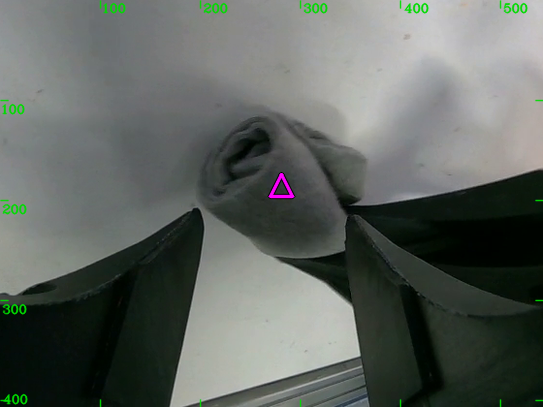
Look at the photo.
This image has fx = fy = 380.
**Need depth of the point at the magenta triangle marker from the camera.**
14.5 cm

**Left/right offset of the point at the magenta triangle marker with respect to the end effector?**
right: 0.3 cm

